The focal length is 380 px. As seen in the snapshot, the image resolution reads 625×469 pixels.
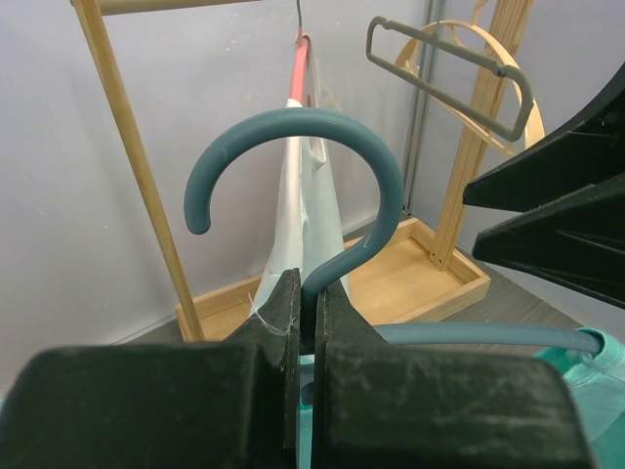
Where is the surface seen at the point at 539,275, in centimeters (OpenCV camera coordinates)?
(10.8, 1.9, 18.1)

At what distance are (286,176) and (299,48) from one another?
16.7 centimetres

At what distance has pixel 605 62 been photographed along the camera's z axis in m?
0.59

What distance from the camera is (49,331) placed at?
635 millimetres

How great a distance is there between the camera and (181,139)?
611mm

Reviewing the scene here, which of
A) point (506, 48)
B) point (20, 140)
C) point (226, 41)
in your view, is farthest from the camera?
point (226, 41)

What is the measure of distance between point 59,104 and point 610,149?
0.58 m

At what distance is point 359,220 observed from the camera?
3.280 feet

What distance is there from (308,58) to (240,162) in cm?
31.4

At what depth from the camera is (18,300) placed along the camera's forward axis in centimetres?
58.0

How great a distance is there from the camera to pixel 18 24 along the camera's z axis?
43.5 cm

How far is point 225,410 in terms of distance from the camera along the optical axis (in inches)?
1.23

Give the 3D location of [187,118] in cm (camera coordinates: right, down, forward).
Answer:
(-19.7, -18.5, 60.1)

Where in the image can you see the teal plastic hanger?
(390, 186)

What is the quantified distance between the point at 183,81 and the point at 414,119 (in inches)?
21.94

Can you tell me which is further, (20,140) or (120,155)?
(120,155)

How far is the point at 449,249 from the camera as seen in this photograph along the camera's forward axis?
2.592 feet

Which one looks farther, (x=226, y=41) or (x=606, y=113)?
(x=226, y=41)
